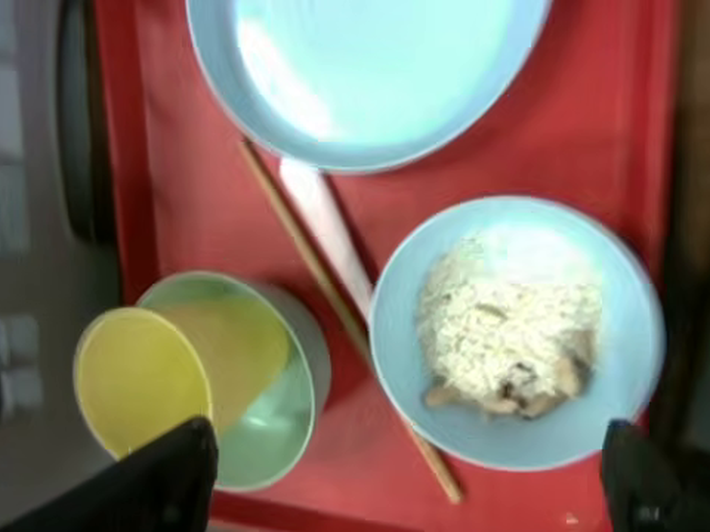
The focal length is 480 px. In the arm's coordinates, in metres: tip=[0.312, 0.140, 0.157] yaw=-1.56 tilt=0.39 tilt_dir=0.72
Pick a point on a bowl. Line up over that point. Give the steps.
Bowl: at (515, 333)
Spot straight below the gripper: (487, 294)
Gap right in the image ≈ 0.015 m
Gap up in the image ≈ -0.018 m
Image right, in the arm's axes = (cos(yaw), sin(yaw)) = (cos(-1.56), sin(-1.56)) = (0.011, -1.000)
Image up, in the arm's axes = (-sin(yaw), cos(yaw)) = (1.000, 0.011)
Move = gap right × image right + gap up × image up = 0.015 × (0.011, -1.000) + (-0.018) × (1.000, 0.011) = (-0.018, -0.015) m
Goal = tip + move = (0.312, 0.140) + (-0.018, -0.015) = (0.294, 0.125) m
Length of the move = √((-0.018)² + (-0.015)²) = 0.023 m
Lined up to begin with (within 0.02 m)? 0.023 ≥ 0.02, so no
